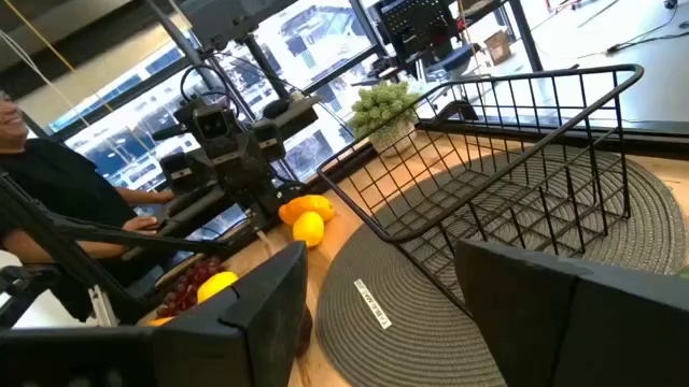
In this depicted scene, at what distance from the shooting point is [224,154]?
0.556m

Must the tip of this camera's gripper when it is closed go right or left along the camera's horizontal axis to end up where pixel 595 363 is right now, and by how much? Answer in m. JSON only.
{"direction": "right", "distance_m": 0.028}

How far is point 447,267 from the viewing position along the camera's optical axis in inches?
14.44

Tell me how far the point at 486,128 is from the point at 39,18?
3.735 meters

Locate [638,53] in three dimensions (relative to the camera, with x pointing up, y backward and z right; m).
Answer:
(0.943, -2.315, 1.915)

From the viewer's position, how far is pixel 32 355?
0.034 m

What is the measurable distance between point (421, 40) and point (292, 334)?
260.6cm

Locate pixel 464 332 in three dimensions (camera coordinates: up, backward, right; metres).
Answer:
(-0.116, -0.291, 0.094)

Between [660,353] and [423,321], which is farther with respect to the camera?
[423,321]

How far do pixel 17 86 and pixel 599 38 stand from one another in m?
4.895

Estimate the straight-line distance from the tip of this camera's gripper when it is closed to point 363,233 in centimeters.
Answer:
41.5

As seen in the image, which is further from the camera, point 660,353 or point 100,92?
point 100,92

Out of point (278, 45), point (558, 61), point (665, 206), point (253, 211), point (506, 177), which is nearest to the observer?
point (665, 206)

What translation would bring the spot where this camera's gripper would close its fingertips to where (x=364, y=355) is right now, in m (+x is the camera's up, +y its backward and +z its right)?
(-0.133, -0.218, 0.001)

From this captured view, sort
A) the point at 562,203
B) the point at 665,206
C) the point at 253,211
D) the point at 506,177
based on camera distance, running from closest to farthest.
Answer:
1. the point at 665,206
2. the point at 562,203
3. the point at 506,177
4. the point at 253,211

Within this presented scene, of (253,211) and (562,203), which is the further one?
(253,211)

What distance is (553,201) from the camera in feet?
1.197

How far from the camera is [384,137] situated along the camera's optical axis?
684mm

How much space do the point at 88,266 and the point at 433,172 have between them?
0.673 metres

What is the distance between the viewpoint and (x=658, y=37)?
91.05 inches

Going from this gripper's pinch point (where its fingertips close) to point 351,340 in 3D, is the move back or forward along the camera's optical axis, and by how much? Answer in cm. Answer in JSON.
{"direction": "forward", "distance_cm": 24.3}

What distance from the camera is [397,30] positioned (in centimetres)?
232.9

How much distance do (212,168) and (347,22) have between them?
3.355 metres

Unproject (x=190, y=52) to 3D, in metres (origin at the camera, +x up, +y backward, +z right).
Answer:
(0.407, -0.994, -0.463)

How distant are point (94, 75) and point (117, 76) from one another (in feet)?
0.602

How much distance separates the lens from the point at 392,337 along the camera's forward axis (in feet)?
1.073

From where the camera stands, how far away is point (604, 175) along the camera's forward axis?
35.6 centimetres
